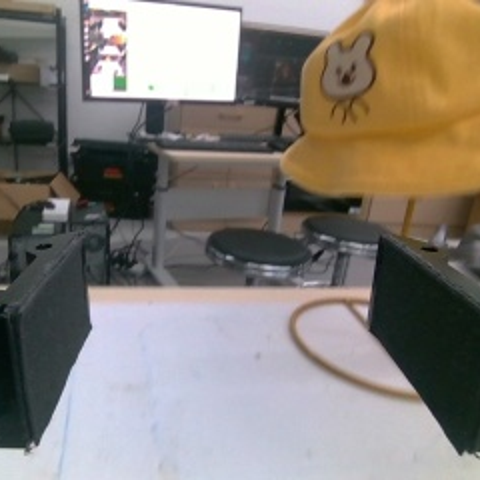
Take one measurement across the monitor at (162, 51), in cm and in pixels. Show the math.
True size: about 59.1 cm
Endpoints: (83, 51), (237, 51)
Apparent size = 237 - 83 = 154 px
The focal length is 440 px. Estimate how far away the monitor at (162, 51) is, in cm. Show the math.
Distance from the camera = focal length * true size / apparent size = 440 * 59.1 / 154 = 168.9 cm
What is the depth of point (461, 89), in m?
0.24
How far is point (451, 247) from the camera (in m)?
2.33
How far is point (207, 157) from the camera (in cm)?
145.1
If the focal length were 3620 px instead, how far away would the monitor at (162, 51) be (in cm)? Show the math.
Distance from the camera = focal length * true size / apparent size = 3620 * 59.1 / 154 = 1389.2 cm
